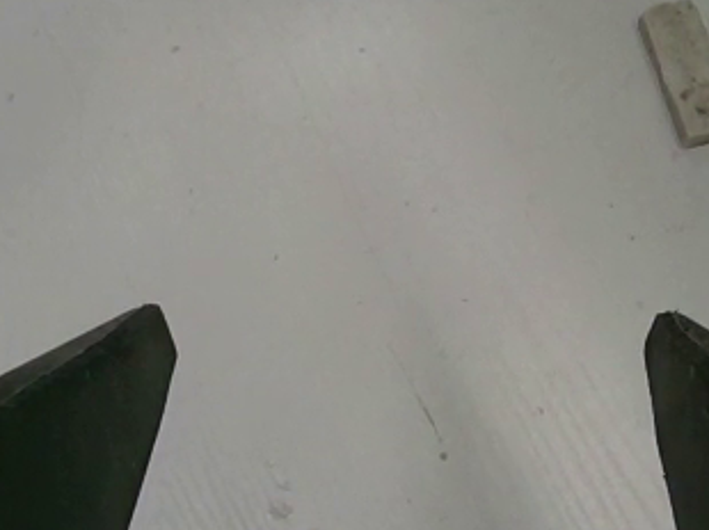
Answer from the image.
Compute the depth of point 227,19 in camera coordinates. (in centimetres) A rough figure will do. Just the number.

35

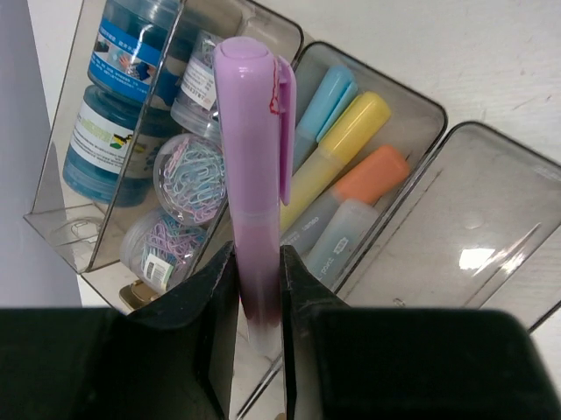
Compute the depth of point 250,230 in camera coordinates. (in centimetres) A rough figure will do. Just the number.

11

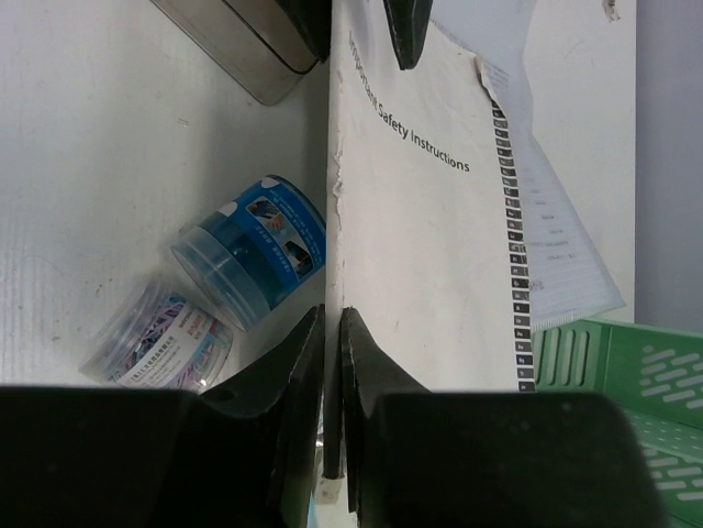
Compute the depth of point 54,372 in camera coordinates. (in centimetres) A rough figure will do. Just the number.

23

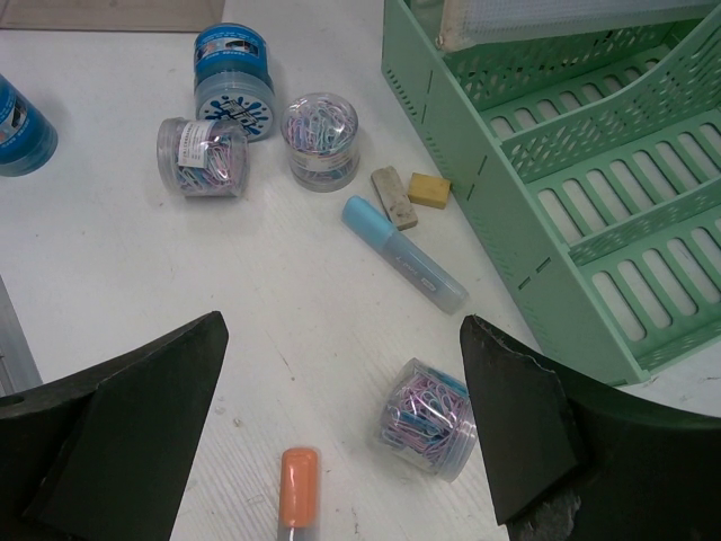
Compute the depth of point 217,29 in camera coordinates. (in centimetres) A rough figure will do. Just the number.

35

